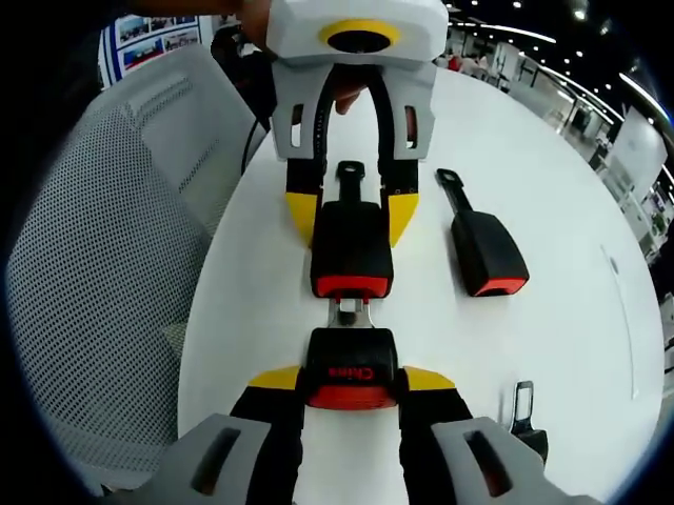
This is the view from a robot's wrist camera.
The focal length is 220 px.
Give the depth of point (313, 113) relative to the camera. Use meters. Digits only.
=> 0.112
Check whether the distance from the camera to point (450, 173) exceeds 0.18 m. Return a boolean.
=> true
Guess how far point (494, 135) is from the lens. Use meters. Digits only.
=> 0.338
In this picture, how far from the camera is point (376, 128) (meters)? Digits only.
=> 0.293
Could you estimate how far point (508, 382) is from the camera (meters)? Digits only.
=> 0.119
Tell me how far it is between point (376, 128) and point (450, 173). Use meters. Digits only.
=> 0.137
So how far away from us is point (339, 318) in this picture (meters)? Digits only.
=> 0.144
